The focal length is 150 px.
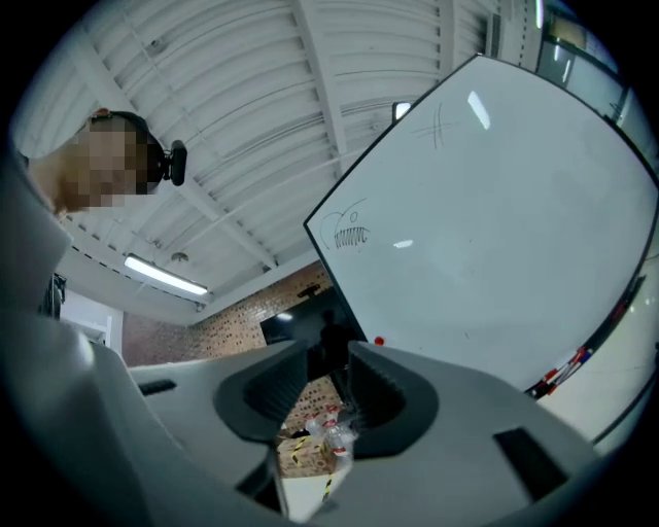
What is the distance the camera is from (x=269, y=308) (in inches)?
90.18

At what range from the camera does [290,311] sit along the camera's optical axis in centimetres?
144.2

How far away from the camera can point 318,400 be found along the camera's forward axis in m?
1.584

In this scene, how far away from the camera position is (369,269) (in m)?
0.461

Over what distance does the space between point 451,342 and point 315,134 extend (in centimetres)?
188.4

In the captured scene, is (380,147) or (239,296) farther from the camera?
(239,296)

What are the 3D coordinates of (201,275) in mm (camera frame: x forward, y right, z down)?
(2196, -2135, 247)

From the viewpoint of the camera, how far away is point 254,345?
2.058m

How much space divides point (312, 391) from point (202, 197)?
2581 mm

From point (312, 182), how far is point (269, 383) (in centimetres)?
205.8

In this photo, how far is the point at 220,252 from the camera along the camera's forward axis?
2053 mm

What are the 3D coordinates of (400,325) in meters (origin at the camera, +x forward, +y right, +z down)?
(0.378, 0.194, 0.175)

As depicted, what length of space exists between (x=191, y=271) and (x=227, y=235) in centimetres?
98.5

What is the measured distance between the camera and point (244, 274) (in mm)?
2716

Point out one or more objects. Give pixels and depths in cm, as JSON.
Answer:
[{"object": "red magnet", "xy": [380, 340], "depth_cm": 40.6}]

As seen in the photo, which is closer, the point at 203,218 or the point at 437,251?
the point at 437,251

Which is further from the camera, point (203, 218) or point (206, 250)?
point (206, 250)

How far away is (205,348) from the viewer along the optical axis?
2172mm
